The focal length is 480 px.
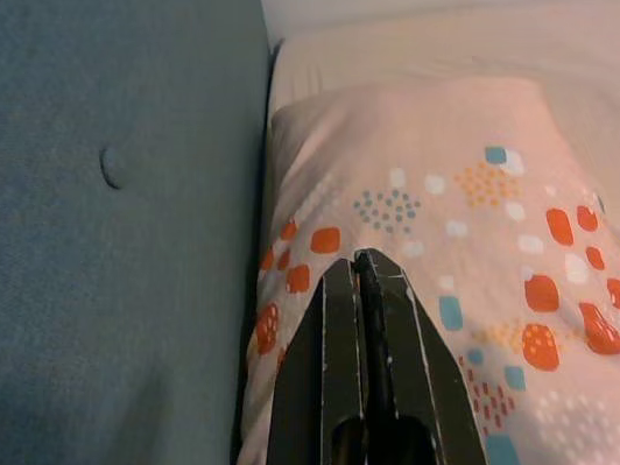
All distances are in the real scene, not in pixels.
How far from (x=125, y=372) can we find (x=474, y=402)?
22.6 centimetres

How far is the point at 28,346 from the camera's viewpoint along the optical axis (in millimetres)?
164

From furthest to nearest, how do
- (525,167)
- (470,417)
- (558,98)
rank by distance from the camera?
1. (558,98)
2. (525,167)
3. (470,417)

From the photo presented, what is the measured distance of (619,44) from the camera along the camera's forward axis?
0.75m

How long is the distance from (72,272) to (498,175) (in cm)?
35.4

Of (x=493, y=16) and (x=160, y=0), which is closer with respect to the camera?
(x=160, y=0)

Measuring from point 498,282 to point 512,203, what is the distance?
3.11 inches

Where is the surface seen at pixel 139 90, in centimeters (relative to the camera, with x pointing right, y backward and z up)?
(-9.0, -25.6, 7.6)

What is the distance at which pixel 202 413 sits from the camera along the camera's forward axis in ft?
1.07

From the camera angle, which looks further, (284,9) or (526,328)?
(284,9)

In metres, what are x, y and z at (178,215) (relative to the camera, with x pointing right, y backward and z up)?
(-0.082, -0.306, 0.011)

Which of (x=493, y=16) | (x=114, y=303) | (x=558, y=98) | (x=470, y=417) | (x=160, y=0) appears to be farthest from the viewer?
(x=493, y=16)

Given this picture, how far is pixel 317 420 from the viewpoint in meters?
0.07

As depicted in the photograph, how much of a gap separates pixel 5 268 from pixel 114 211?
7.5 cm

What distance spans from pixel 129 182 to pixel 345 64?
62.2 centimetres

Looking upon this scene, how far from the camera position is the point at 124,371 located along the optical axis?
0.742ft

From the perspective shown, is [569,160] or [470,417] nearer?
[470,417]

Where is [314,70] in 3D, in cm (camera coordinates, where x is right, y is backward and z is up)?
(0.7, -79.1, 26.9)

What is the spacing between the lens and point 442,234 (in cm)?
39.2

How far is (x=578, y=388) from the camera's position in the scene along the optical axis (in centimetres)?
33.0

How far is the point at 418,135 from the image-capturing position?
46.6 cm

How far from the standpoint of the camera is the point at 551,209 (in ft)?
1.31

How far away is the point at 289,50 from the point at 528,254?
0.61m
